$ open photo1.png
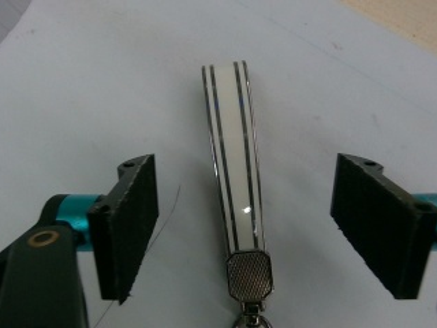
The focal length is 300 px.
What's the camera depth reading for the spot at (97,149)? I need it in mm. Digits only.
127

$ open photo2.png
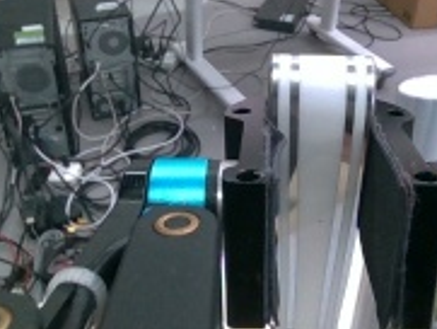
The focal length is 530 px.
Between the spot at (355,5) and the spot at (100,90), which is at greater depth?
spot at (355,5)

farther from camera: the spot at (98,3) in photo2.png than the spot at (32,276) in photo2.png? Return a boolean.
true

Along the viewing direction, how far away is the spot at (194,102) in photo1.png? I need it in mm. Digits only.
129

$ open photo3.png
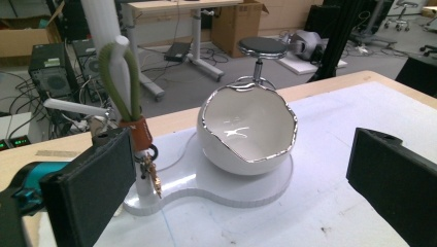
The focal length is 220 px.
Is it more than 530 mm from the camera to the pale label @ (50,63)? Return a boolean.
true

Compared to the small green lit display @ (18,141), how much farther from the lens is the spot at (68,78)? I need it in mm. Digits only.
218

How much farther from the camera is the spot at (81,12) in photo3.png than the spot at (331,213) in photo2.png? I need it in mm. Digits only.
2072

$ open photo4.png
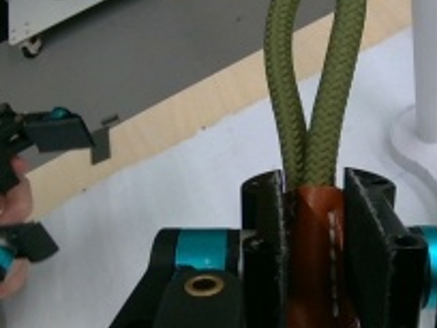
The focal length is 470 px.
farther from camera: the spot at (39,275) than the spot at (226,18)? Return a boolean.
false

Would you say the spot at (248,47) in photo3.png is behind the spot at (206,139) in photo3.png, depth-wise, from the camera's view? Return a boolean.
true

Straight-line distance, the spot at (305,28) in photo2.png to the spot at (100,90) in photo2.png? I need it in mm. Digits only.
974

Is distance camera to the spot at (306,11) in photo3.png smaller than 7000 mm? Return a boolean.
true

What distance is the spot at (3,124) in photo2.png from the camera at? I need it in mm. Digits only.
1392

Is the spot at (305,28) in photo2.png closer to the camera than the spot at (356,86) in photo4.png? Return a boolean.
false

